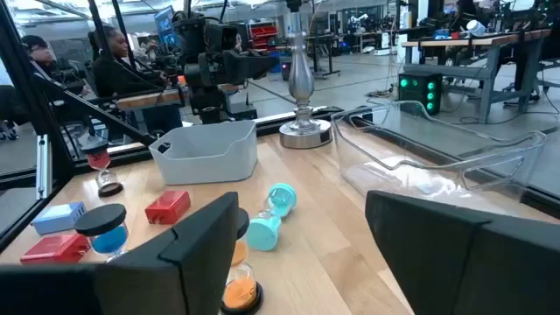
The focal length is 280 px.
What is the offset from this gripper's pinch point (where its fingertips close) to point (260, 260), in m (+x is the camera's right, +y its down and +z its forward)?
(-0.032, 0.105, 0.230)

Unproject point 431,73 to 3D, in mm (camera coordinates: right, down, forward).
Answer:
(1767, -965, 3258)

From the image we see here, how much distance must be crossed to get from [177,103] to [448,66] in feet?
9.563

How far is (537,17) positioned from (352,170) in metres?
3.599

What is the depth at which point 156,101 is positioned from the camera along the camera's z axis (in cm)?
181.7

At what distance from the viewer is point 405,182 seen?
365mm

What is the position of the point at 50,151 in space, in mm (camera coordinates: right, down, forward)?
(-512, -11, 633)

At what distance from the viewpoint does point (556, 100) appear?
321.6 centimetres

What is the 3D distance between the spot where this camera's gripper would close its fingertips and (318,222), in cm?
29.8

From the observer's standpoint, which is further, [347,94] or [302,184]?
[347,94]

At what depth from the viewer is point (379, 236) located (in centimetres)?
9.6

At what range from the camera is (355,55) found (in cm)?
552.0

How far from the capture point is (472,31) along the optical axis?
282.6cm

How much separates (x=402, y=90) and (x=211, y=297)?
398.3 cm

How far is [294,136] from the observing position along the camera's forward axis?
0.653 meters

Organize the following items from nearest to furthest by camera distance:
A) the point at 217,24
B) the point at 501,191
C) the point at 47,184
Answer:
the point at 501,191
the point at 217,24
the point at 47,184

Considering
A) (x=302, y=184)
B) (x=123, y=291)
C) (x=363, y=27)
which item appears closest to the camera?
(x=123, y=291)

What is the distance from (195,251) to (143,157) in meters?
0.731

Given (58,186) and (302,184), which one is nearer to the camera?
(302,184)

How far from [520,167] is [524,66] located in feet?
11.817

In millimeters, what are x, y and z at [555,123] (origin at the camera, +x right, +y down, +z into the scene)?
(2590, -309, 2643)

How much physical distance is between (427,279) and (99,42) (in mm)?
2200

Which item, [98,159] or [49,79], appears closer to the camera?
[98,159]

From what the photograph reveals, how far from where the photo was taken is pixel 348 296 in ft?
0.910

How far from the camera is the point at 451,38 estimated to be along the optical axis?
2991mm

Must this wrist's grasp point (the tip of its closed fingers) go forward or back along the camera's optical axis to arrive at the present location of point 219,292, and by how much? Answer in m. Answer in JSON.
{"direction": "back", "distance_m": 0.027}

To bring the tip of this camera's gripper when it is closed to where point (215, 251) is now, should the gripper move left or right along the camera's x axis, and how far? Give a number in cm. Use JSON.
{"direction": "left", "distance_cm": 2.8}
